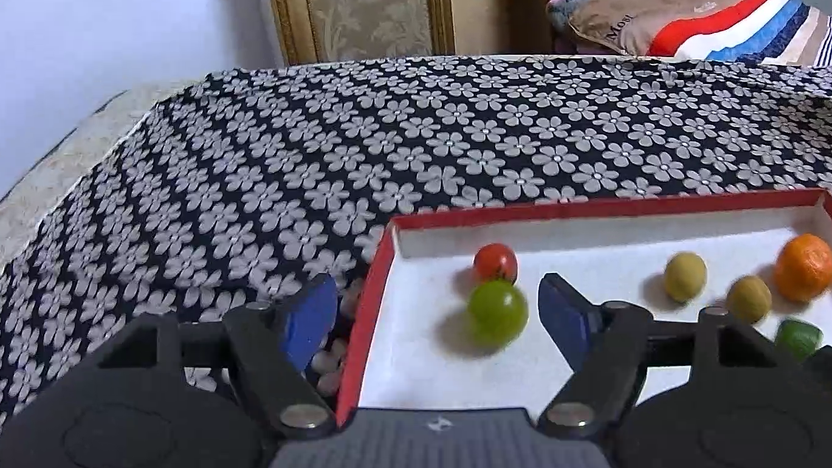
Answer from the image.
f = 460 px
Prompt: If sunlight bounced off a mirror at the green tomato at pixel 498,307 and landed on the small orange at pixel 806,261, which way in the frame would the reflected light travel, right or left?
Options: right | left
Response: right

Prompt: If the small orange at pixel 806,261 and the green tomato at pixel 498,307 were both pushed rightward across the camera's view, which of the small orange at pixel 806,261 or the green tomato at pixel 498,307 would be in the lead?
Options: the small orange | the green tomato
Response: the small orange

